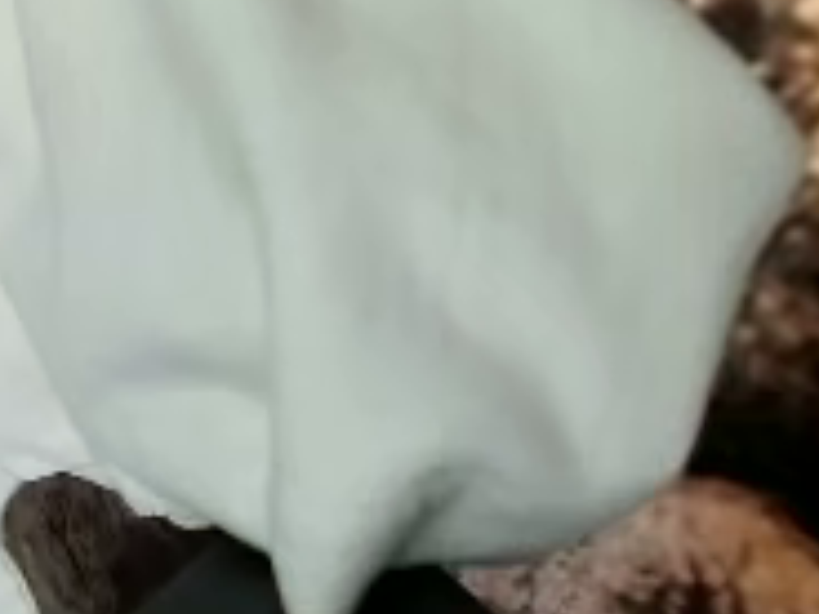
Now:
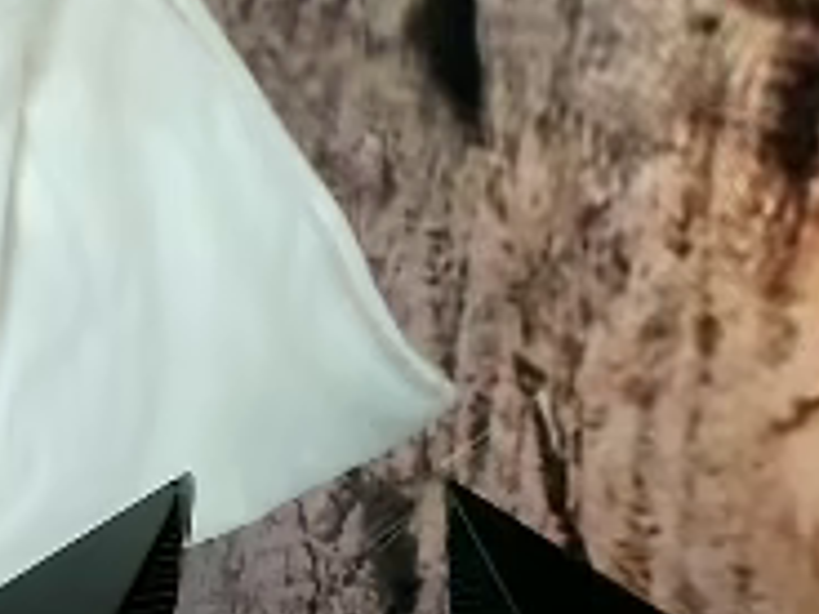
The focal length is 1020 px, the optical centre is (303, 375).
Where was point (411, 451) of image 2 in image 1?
moved
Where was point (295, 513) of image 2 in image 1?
moved
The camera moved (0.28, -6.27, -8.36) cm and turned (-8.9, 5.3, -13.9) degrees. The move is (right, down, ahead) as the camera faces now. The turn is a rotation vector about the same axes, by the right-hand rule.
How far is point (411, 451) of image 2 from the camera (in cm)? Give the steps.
Same point in image 1: it moved, so can't triangulate
Estimated depth ≈ 21.9 cm
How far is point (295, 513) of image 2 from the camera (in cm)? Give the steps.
Same point in image 1: it moved, so can't triangulate
Estimated depth ≈ 25.0 cm
